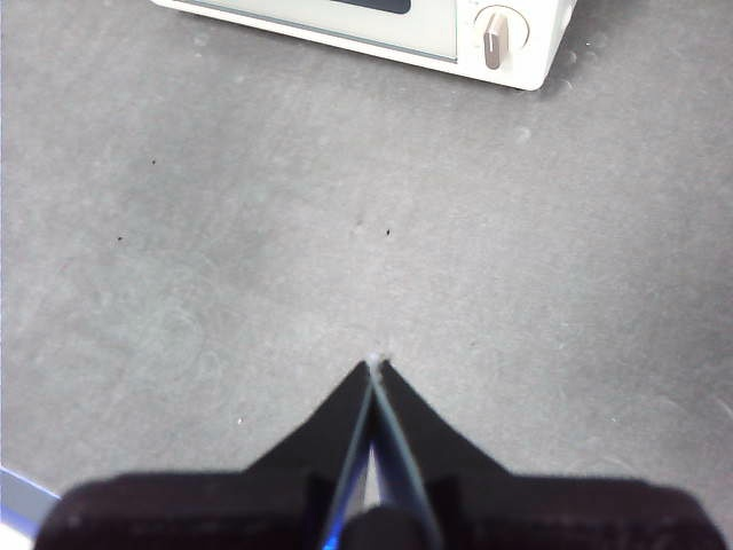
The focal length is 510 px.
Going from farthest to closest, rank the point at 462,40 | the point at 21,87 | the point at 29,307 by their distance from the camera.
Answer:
the point at 21,87 → the point at 29,307 → the point at 462,40

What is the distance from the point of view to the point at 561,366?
336 millimetres

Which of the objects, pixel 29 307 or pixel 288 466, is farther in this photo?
pixel 29 307

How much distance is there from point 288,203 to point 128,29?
268 millimetres

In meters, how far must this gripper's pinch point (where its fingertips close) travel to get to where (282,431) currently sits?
0.237

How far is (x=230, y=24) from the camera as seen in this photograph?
0.489m

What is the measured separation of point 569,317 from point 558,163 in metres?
0.120

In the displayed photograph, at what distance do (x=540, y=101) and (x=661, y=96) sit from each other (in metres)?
0.089

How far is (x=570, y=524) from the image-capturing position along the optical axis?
0.172 ft

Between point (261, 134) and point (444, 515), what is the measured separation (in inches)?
16.37

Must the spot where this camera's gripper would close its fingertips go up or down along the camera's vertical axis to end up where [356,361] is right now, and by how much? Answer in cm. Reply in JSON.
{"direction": "down", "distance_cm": 3.5}

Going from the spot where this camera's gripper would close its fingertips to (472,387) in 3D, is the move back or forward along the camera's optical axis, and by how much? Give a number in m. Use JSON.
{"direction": "forward", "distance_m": 0.205}

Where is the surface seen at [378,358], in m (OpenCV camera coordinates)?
(0.002, 0.059, 0.356)

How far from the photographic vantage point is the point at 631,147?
0.383 meters

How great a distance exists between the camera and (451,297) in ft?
1.191

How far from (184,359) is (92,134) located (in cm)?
23.7

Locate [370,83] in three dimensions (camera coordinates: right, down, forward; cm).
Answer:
(-0.4, -16.2, 44.1)

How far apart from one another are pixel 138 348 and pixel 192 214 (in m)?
0.113

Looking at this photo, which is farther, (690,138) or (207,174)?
(207,174)

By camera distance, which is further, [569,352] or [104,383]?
[104,383]

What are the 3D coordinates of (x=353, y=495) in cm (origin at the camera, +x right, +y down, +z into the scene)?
(-0.4, 4.1, 9.6)

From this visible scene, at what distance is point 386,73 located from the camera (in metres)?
0.442

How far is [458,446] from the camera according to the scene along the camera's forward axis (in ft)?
0.287

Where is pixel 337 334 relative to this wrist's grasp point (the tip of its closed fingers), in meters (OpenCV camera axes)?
(-0.027, 0.017, 0.233)

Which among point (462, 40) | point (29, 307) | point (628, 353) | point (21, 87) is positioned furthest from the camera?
point (21, 87)

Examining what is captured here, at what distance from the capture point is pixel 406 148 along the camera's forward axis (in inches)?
16.25

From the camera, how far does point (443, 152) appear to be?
0.406m
